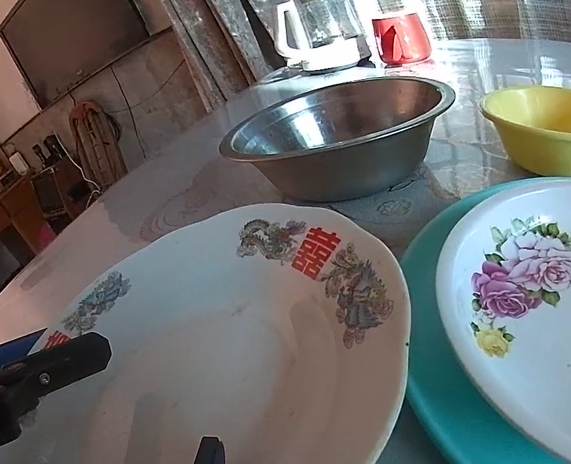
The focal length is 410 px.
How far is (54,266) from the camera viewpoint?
1.304 feet

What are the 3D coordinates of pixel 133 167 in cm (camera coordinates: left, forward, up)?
(74.1, 193.0, 35.3)

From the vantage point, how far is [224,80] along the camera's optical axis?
4.423ft

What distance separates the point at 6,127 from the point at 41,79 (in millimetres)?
768

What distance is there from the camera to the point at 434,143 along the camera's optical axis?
12.69 inches

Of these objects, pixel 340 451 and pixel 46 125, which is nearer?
pixel 340 451

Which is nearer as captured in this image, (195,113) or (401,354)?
(401,354)

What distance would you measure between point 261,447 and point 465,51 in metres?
0.73

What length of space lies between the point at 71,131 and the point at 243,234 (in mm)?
2211

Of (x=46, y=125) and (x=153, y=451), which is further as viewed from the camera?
(x=46, y=125)

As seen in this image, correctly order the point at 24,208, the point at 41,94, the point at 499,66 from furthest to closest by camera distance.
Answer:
the point at 24,208 > the point at 41,94 > the point at 499,66

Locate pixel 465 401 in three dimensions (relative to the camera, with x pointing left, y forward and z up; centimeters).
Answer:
(-6.0, 11.6, -5.2)

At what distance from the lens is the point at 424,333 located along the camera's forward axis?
14.5 cm

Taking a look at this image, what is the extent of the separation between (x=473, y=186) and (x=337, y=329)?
173mm

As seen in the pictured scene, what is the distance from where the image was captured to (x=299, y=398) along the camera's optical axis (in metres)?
0.12

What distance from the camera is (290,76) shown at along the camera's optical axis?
0.81 metres

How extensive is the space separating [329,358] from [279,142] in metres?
0.25

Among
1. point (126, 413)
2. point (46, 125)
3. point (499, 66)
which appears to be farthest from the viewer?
point (46, 125)

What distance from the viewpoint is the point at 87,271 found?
1.132ft

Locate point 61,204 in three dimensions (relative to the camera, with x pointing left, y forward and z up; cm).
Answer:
(129.2, 213.4, 23.0)

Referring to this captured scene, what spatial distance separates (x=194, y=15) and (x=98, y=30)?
2.048 ft

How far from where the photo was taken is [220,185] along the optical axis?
1.273ft

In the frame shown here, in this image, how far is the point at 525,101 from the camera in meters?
0.27
